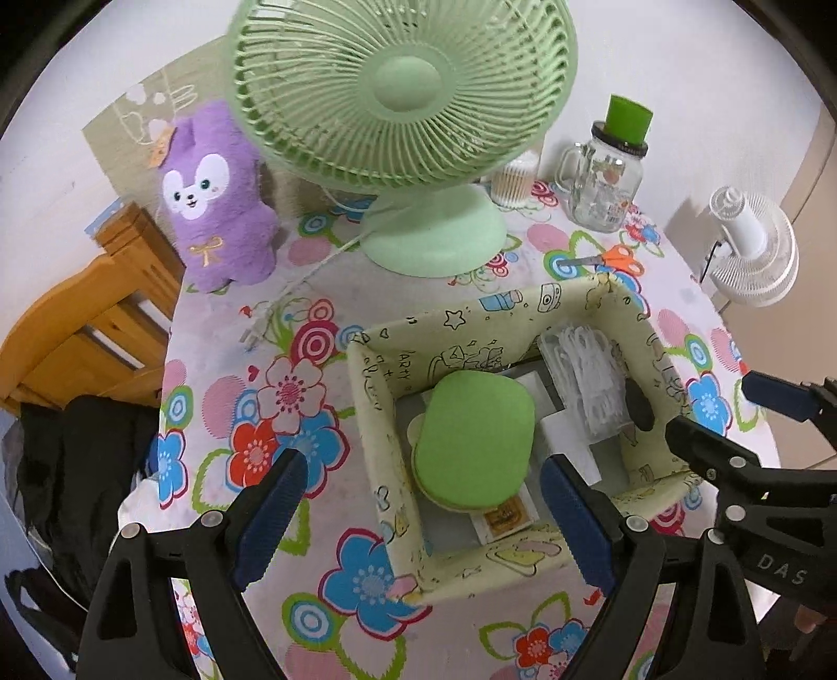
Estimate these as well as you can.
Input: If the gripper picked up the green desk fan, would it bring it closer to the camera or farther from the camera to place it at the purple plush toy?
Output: Farther
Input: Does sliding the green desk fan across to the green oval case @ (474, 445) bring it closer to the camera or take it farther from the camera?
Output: Farther
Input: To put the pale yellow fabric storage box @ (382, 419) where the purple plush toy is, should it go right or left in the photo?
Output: Left
